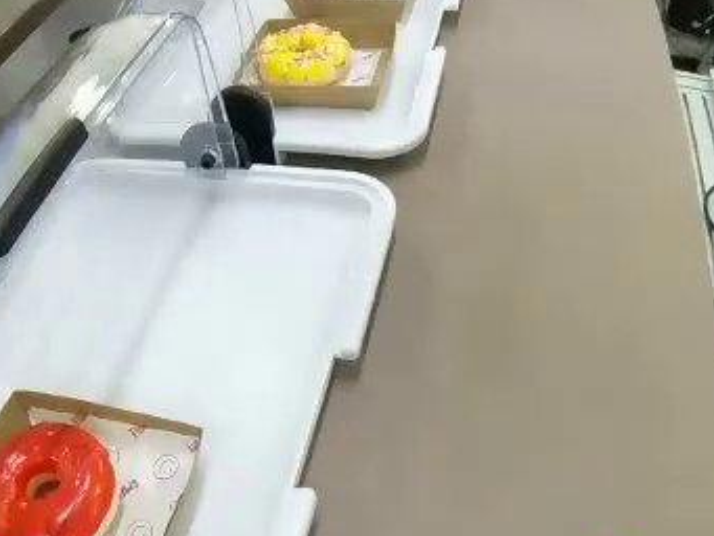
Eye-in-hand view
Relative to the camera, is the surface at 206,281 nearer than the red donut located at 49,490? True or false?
false
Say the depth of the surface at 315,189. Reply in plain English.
Measured from the camera, the surface at 315,189 is 60.5 cm away.
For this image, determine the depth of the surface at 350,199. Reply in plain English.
In this image, the depth of the surface at 350,199 is roughly 59.9 cm.
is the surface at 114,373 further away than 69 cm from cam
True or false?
false
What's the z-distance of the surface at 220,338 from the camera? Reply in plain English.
The distance from the camera to the surface at 220,338 is 52.1 cm.
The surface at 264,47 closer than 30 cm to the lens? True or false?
false
